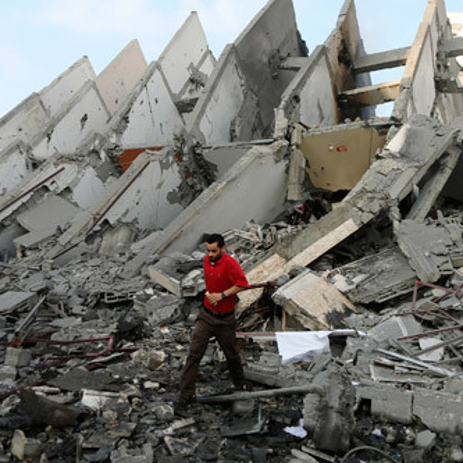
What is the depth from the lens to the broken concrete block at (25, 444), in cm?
283.8
